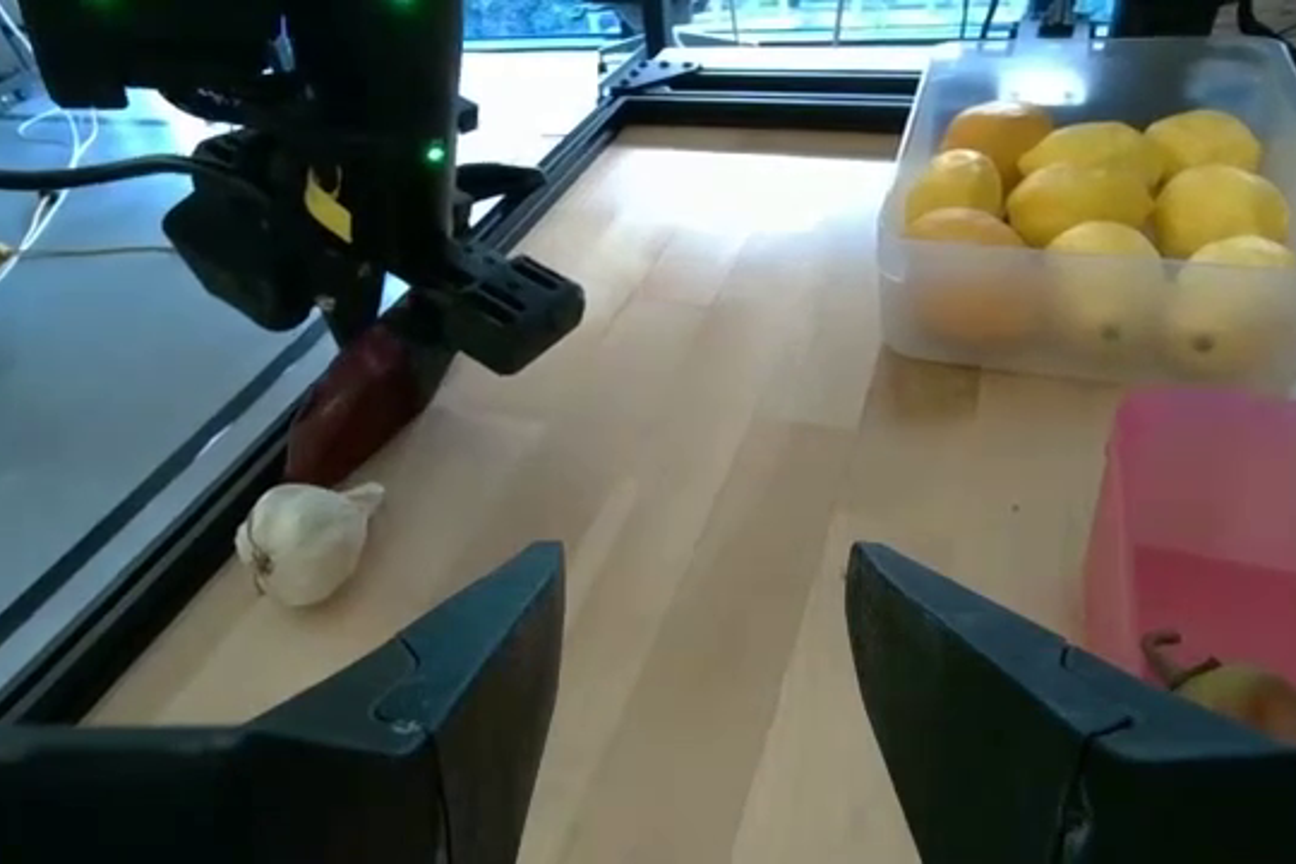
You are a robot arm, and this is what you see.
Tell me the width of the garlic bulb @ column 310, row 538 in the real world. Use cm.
Roughly 4.8 centimeters.
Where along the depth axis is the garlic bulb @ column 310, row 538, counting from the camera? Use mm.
About 294 millimeters.
